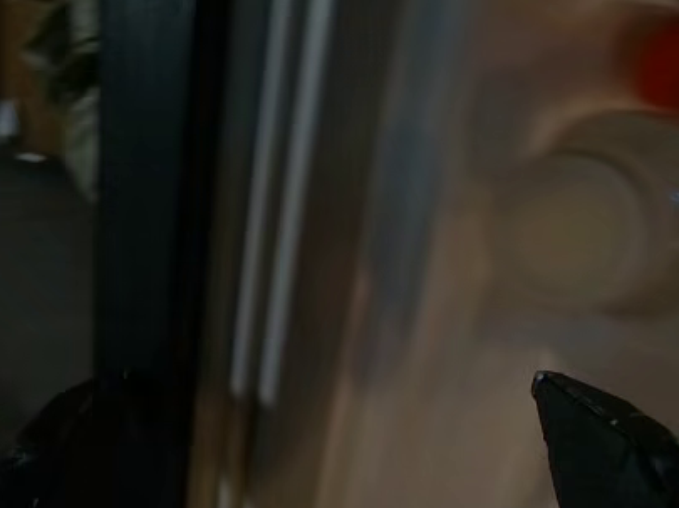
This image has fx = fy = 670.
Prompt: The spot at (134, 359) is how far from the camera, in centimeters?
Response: 11.1 cm.

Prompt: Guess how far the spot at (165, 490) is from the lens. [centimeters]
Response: 10.8 cm.

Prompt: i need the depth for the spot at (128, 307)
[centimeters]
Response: 11.0 cm.

